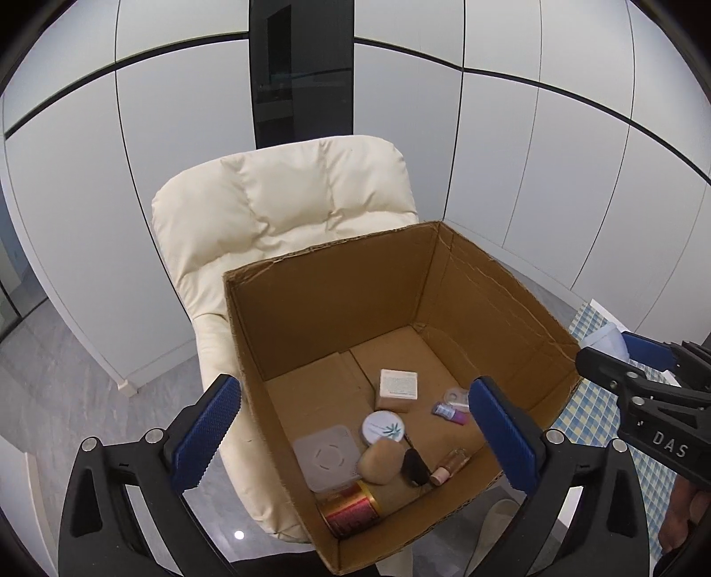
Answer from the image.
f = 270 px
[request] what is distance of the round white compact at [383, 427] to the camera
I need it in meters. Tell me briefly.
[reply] 0.337 metres from the camera.
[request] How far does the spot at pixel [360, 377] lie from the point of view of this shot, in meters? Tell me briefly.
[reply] Maybe 0.419 metres.
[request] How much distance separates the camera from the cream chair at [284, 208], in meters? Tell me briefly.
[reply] 0.469 metres from the camera.
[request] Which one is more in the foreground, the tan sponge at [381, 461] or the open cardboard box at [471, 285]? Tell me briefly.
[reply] The tan sponge is closer to the camera.
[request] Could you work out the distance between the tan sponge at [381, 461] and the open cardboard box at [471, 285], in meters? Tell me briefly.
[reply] Roughly 0.257 metres.
